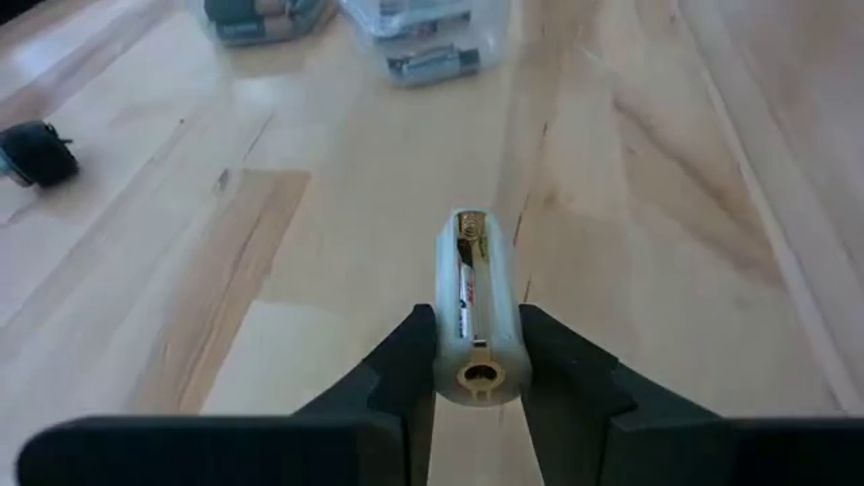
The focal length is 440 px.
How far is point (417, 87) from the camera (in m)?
0.24
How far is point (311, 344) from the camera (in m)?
0.15
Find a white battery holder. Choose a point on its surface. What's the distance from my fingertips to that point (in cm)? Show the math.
Where the fingertips would meet: at (476, 323), depth ≈ 11.0 cm
White battery holder: at (475, 309), depth ≈ 9.6 cm
Forward = object depth − fingertip depth = 9.6 − 11.0 = -1.4 cm
Right of the fingertips ≈ -0.1 cm
Down from the fingertips ≈ -0.5 cm
Straight-line distance = √(forward² + right² + down²) = √((-1.4)² + (-0.1)² + (-0.5)²) = 1.5 cm
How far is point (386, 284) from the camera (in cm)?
16.0
